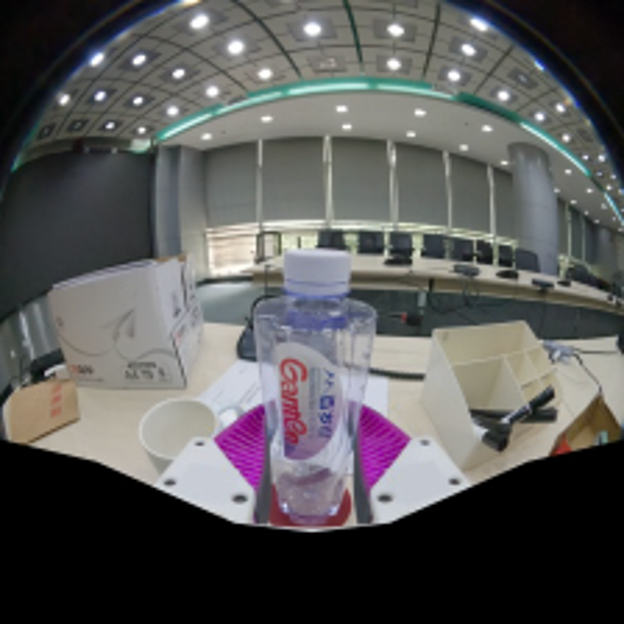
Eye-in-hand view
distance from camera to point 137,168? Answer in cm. 278.5
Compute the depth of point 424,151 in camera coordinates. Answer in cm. 404.0
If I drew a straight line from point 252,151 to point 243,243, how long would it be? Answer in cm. 205.6
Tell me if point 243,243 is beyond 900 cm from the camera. No.
